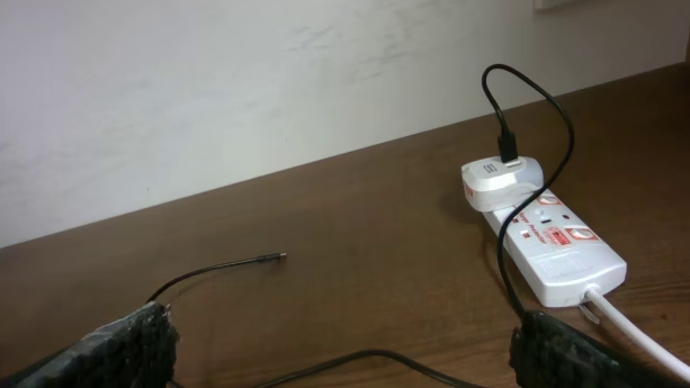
How far into the scene is pixel (367, 188), counting from the camera, in cm?
Answer:
Approximately 50.7 cm.
Check which of pixel (89, 141) and pixel (114, 325) is farther from the camera.
Answer:
That would be pixel (89, 141).
Check: pixel (664, 128) nearer than 70 cm to camera? (Y/N)
Answer:
Y
Depth reading at pixel (483, 189), in cm?
Answer:
That's 34.2 cm.
